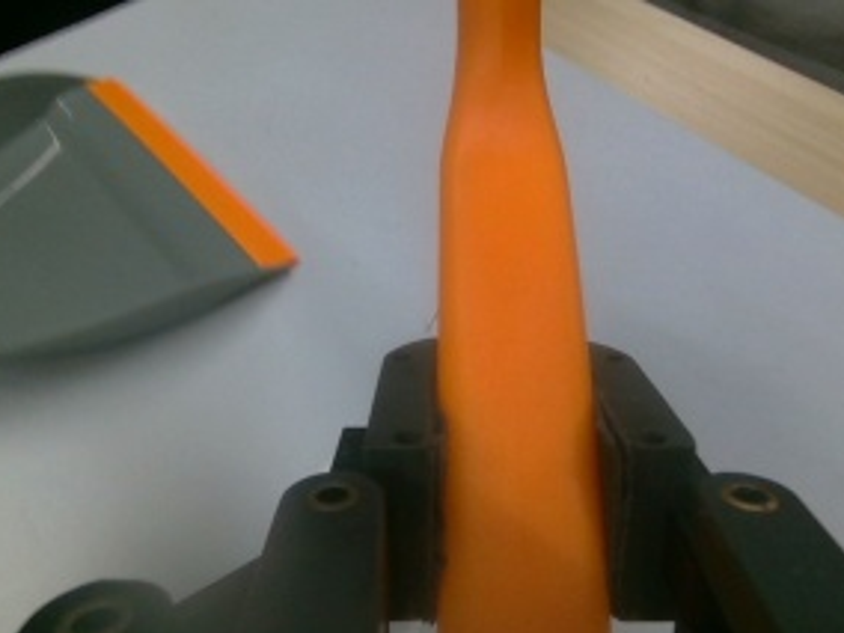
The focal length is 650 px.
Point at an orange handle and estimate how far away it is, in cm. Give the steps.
Pixel: (509, 298)
Edge pixels: (438, 359), (587, 354)
Size in the image = √((587 − 438)² + (359 − 354)²) = 149 px
Real size ≈ 2.1 cm
Distance = focal length × real size / size in the image = 650 × 2.1 / 149 = 9.2 cm
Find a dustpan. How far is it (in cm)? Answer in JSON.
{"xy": [13, 254], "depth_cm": 27.2}
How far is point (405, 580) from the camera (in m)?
0.08
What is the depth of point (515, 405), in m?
0.09
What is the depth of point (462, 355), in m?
0.09
